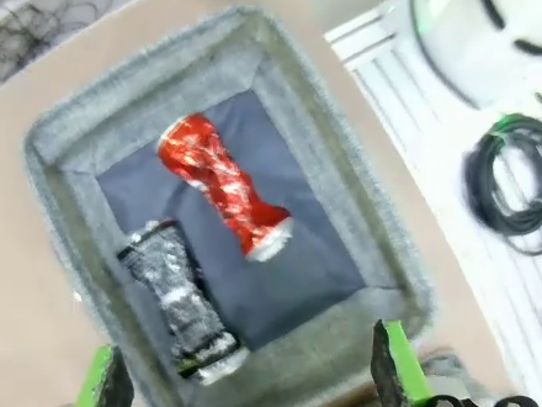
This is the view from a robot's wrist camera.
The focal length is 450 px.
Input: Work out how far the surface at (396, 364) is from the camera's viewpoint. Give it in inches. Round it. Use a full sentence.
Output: The estimated depth of the surface at (396, 364) from the camera is 5 inches.
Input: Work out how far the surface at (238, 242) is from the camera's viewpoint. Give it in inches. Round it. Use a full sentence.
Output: The estimated depth of the surface at (238, 242) from the camera is 15 inches.
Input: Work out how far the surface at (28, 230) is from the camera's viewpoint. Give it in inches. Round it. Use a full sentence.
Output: The estimated depth of the surface at (28, 230) from the camera is 15 inches.
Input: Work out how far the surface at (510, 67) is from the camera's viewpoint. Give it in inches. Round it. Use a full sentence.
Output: The estimated depth of the surface at (510, 67) from the camera is 17 inches.
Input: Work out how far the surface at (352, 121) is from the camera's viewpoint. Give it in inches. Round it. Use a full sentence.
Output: The estimated depth of the surface at (352, 121) from the camera is 15 inches.
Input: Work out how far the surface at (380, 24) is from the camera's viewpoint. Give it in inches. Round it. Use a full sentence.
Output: The estimated depth of the surface at (380, 24) from the camera is 21 inches.
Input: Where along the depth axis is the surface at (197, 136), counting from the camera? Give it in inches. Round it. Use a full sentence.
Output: Along the camera's viewing axis, the surface at (197, 136) is 13 inches out.
